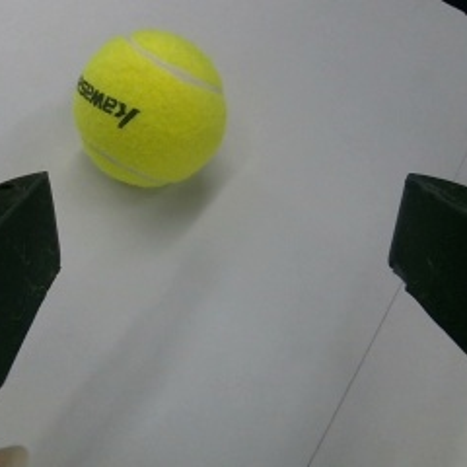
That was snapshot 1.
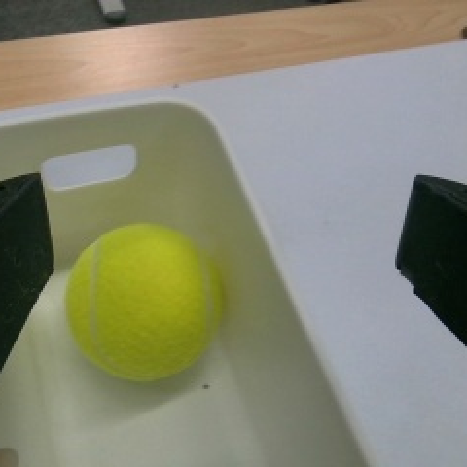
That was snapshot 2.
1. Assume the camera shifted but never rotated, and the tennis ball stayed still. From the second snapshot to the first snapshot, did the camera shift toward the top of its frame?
no
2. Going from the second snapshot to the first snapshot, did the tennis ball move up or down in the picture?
up
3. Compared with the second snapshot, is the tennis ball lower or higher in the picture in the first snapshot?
higher
